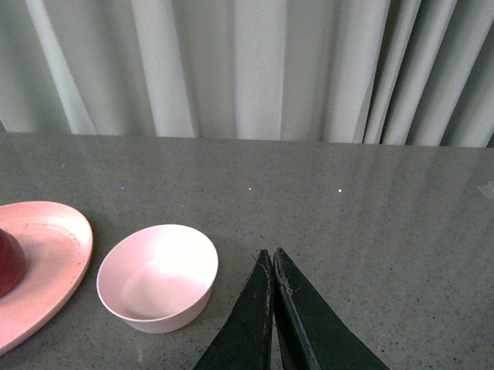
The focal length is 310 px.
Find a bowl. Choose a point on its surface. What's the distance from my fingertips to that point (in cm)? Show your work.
Where the fingertips would meet: pixel (271, 257), depth ≈ 10.0 cm
Bowl: pixel (157, 277), depth ≈ 35.6 cm
Forward = object depth - fingertip depth = 35.6 - 10.0 = 25.6 cm
Right of the fingertips ≈ -11.3 cm
Down from the fingertips ≈ 8.0 cm
Total distance = √(forward² + right² + down²) = √(25.6² + (-11.3)² + 8.0²) = 29.1 cm
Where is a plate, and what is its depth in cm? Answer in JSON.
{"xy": [54, 234], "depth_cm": 41.0}
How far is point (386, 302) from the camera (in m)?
0.330
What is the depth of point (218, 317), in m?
0.315
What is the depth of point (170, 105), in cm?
62.6
